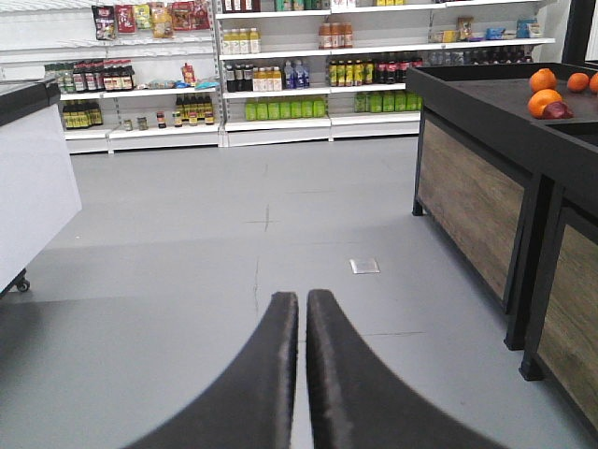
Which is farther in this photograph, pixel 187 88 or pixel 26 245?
pixel 187 88

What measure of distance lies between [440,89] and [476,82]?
1.546ft

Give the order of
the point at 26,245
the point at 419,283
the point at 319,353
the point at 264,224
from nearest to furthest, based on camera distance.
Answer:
the point at 319,353 → the point at 26,245 → the point at 419,283 → the point at 264,224

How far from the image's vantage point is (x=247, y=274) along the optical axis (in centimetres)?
200.4

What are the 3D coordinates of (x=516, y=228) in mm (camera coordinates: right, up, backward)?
(662, -56, -1401)

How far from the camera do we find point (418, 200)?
242.5 centimetres

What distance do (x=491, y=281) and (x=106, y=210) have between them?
2158mm

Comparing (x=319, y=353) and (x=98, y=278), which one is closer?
(x=319, y=353)

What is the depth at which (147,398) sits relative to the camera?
54.35 inches

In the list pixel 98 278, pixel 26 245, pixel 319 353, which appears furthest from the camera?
pixel 98 278

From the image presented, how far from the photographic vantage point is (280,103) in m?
4.004

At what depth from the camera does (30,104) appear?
1.528 meters

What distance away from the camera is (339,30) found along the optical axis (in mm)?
3830

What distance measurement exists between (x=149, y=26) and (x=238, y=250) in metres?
2.561

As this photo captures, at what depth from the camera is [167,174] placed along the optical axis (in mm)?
3326

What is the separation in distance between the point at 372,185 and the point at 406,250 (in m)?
0.872

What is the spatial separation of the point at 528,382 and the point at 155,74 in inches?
145.50

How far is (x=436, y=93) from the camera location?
72.56 inches

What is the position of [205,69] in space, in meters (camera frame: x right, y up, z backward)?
(-0.796, 1.226, -4.056)

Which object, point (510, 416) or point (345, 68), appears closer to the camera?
point (510, 416)

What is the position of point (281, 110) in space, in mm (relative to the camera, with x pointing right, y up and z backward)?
(-128, 865, -4032)

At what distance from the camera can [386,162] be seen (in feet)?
11.032

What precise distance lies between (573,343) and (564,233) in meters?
0.265
